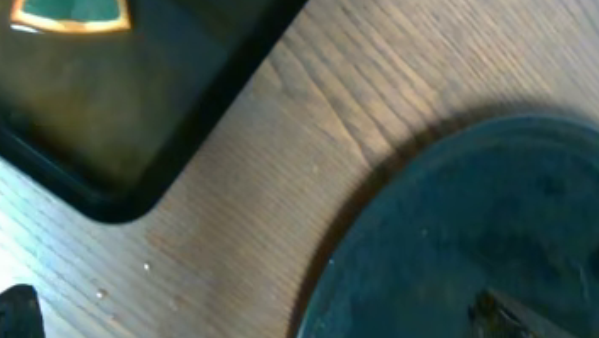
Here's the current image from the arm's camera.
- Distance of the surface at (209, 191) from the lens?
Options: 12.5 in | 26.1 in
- 12.5 in
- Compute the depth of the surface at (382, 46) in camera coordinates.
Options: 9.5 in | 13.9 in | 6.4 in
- 13.9 in
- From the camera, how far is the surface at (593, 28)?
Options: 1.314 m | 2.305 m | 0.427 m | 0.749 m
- 0.427 m
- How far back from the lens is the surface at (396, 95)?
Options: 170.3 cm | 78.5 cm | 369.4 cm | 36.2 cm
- 36.2 cm
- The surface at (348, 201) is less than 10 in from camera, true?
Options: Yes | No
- No
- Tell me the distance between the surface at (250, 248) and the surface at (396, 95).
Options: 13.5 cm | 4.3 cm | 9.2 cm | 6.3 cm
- 13.5 cm
